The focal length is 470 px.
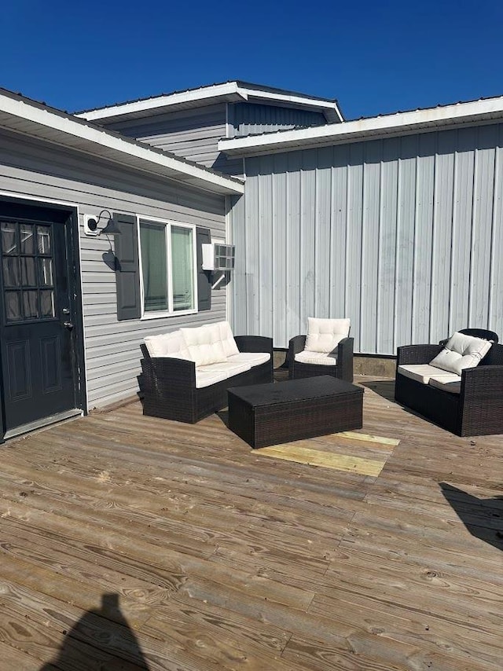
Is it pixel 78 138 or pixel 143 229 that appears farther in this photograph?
pixel 143 229

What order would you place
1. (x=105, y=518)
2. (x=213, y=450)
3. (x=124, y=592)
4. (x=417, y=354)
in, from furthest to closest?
(x=417, y=354) > (x=213, y=450) > (x=105, y=518) > (x=124, y=592)

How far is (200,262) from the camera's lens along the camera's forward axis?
268 inches

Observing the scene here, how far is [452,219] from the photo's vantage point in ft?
20.0

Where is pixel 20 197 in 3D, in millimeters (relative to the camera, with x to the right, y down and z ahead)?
(-2034, -1212, 4164)

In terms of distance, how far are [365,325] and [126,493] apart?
4500 millimetres

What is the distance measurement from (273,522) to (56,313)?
10.1 feet

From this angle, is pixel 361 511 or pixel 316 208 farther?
pixel 316 208

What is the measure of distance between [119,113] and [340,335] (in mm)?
5580

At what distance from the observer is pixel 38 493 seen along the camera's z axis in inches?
125

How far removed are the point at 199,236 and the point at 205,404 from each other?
9.49 feet

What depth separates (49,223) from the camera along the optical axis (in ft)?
15.0

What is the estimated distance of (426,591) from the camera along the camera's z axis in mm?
2137

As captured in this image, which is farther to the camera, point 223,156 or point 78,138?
point 223,156

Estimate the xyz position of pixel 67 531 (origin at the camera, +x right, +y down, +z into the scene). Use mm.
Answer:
(-1034, 1105, 2670)

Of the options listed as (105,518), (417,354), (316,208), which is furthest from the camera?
(316,208)

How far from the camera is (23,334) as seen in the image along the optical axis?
4.29 meters

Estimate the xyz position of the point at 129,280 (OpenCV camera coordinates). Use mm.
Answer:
(-1407, -629, 5457)

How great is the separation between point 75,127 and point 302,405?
316 cm

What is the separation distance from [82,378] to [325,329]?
3242 mm

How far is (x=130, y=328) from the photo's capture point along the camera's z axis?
18.3ft

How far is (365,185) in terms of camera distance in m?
6.53

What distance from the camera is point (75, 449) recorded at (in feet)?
13.2
